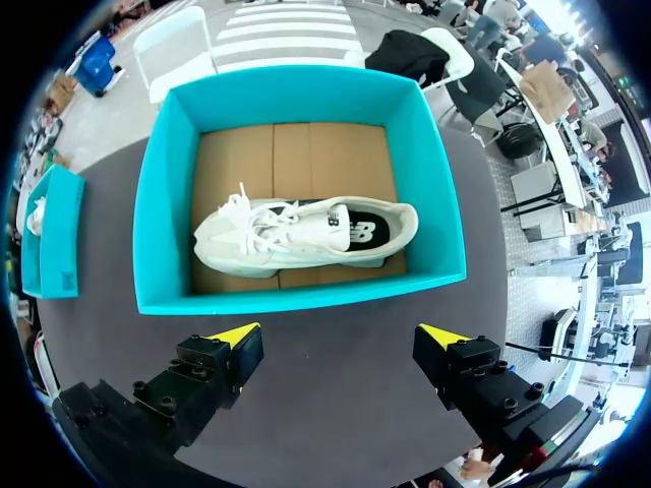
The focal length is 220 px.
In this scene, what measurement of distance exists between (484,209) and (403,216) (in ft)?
1.07

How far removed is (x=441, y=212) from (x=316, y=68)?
0.846 ft

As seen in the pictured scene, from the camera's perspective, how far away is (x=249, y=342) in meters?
0.09

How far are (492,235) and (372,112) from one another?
382mm

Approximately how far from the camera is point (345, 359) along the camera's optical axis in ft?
1.05

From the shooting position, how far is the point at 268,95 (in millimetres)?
247

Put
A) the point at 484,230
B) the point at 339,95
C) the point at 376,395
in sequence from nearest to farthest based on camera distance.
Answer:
the point at 339,95
the point at 376,395
the point at 484,230

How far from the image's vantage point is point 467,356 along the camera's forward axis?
0.198 ft

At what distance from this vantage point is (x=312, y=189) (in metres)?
0.33

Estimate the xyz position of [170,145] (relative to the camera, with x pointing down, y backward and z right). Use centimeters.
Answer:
(-14.3, -19.8, -23.2)

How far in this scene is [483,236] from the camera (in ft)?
1.33

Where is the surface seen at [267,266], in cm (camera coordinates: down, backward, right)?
(1.9, -23.8, -8.4)

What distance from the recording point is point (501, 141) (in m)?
1.45

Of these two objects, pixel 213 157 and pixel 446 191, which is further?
pixel 213 157

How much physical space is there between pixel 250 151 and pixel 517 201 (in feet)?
7.21

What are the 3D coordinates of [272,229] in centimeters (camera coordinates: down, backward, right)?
(-2.3, -22.9, -7.5)

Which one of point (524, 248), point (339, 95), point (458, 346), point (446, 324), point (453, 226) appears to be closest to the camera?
point (458, 346)

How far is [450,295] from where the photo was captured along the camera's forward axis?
37.2cm

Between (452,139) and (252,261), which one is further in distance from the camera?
(452,139)

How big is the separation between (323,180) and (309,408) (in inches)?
15.53

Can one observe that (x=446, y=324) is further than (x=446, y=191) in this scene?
Yes

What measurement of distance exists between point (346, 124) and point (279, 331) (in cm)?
37.8

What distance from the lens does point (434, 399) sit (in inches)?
13.71
